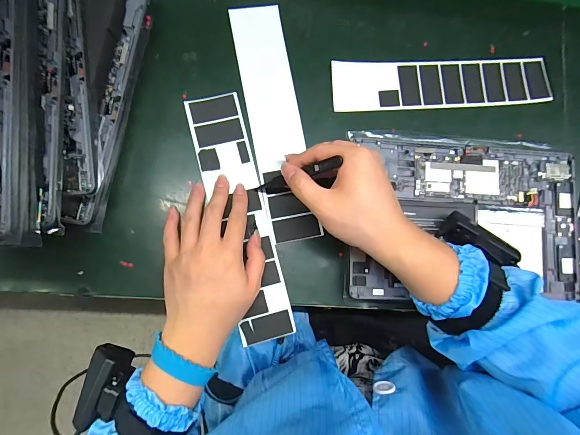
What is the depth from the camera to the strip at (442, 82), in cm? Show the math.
Opposite edges: (332, 86), (549, 84)
Actual size across the line of sight: about 26.1 cm
Size in the image = sqrt((549 - 332)^2 + (86 - 84)^2) = 217 px
Focal length: about 330 px
Depth = focal length * actual size / size in the image = 330 * 26.1 / 217 = 39.7 cm
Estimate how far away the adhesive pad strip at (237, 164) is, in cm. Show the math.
Opposite edges: (211, 97), (271, 339)
Actual size across the line of sight: about 26.8 cm
Size in the image = sqrt((271 - 211)^2 + (339 - 97)^2) = 249 px
Depth = focal length * actual size / size in the image = 330 * 26.8 / 249 = 35.5 cm
